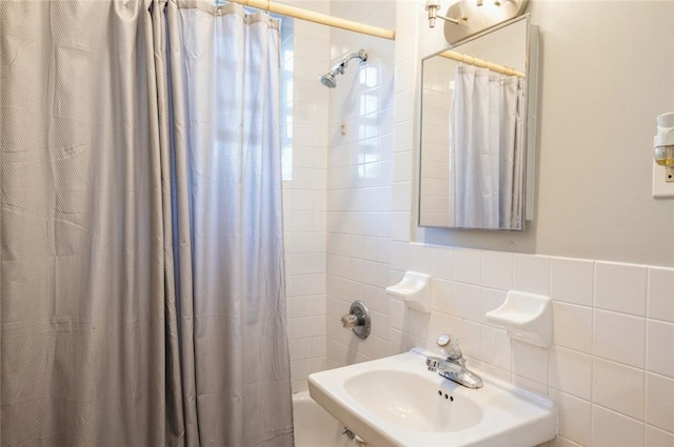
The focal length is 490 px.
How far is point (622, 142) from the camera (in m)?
1.002
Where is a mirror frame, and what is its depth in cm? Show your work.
Location: (527, 120)
Edge pixels: (482, 229), (522, 15)
Span in pixels = √((522 − 482)² + (229 − 15)²) = 218 px
Physical span ≈ 51.2 cm
Distance = focal length × physical span / span in pixels = 490 × 51.2 / 218 = 115.1 cm
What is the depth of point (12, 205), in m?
1.258
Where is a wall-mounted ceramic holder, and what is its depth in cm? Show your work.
Location: (524, 318)
Edge pixels: (498, 307), (551, 328)
Span in pixels = √((551 − 498)² + (328 − 307)²) = 57 px
Physical span ≈ 12.9 cm
Distance = focal length × physical span / span in pixels = 490 × 12.9 / 57 = 110.9 cm
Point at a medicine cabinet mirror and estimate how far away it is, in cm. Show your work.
Location: (478, 130)
Edge pixels: (466, 227), (495, 27)
Span in pixels = √((495 − 466)² + (227 − 27)²) = 202 px
Physical span ≈ 53.2 cm
Distance = focal length × physical span / span in pixels = 490 × 53.2 / 202 = 129.0 cm
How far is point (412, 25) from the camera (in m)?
1.490
